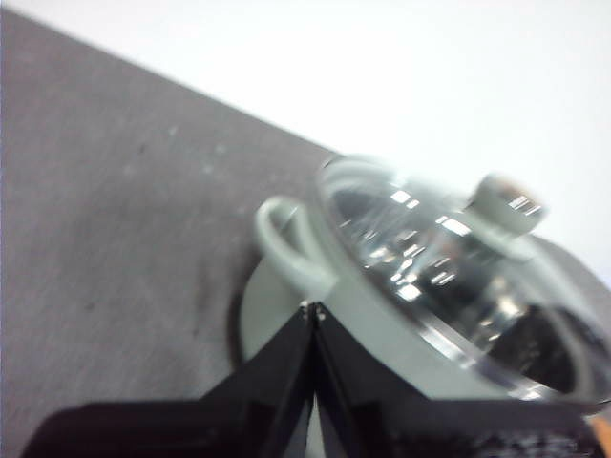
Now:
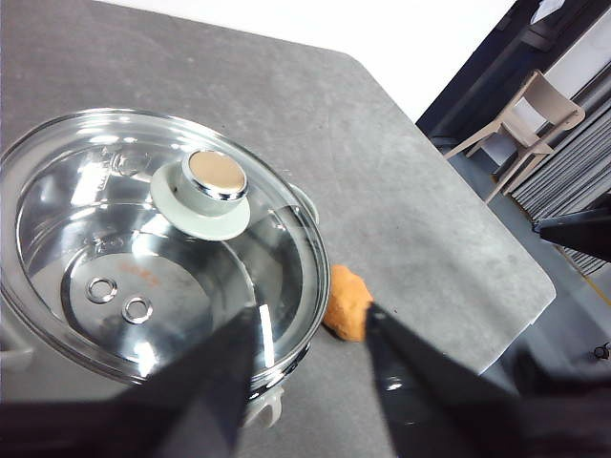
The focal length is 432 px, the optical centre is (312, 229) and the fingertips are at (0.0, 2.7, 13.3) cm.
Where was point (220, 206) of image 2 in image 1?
[515, 219]
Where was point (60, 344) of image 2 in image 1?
[374, 278]
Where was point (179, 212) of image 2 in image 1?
[474, 219]
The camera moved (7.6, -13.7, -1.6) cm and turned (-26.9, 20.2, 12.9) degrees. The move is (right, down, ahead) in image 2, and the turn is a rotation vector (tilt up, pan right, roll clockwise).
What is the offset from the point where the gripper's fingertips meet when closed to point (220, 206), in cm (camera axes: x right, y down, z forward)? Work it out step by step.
Same point in image 1: (515, 219)
Lens distortion: small
With the camera's turn undone = (515, 219) rotated by (26.9, -20.2, -12.9) degrees = (333, -24)
Disparity in y = -24 - 206 = -230 px
Pixels from centre = -24 - 229 = -253 px
Depth = (focal length * move down - pixels from centre * move ahead) / disparity = (432 * (-13.7) - (-253) * (-1.6)) / (-230) = (-5918.4 - 404.8) / (-230) = -6323.2 / (-230) = 27.5 cm
Right of the camera = (x - centre x) * depth / focal length = (220 - 312) * 27.5 / 432 = -5.9 cm
Down from the camera = (y - centre y) * depth / focal length = (206 - 229) * 27.5 / 432 = -1.5 cm
From the fingertips = (right, down, depth) - fingertips = (-5.9, -1.5, 27.5) - (0.0, 2.7, 13.3) = (-5.9, -4.2, 14.2) cm
If I closed now, would that point be between the fingertips? no
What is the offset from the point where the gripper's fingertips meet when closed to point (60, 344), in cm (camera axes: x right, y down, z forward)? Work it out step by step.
Same point in image 1: (374, 278)
Lens distortion: small
With the camera's turn undone = (374, 278) rotated by (26.9, -20.2, -12.9) degrees = (203, 69)
Disparity in y = 69 - 344 = -275 px
Pixels from centre = 69 - 229 = -160 px
Depth = (focal length * move down - pixels from centre * move ahead) / disparity = (432 * (-13.7) - (-160) * (-1.6)) / (-275) = (-5918.4 - 256) / (-275) = -6174.4 / (-275) = 22.5 cm
Right of the camera = (x - centre x) * depth / focal length = (60 - 312) * 22.5 / 432 = -13.1 cm
Down from the camera = (y - centre y) * depth / focal length = (344 - 229) * 22.5 / 432 = 6.0 cm
From the fingertips = (right, down, depth) - fingertips = (-13.1, 6.0, 22.5) - (0.0, 2.7, 13.3) = (-13.1, 3.3, 9.2) cm
If I closed now, would that point be between the fingertips? no
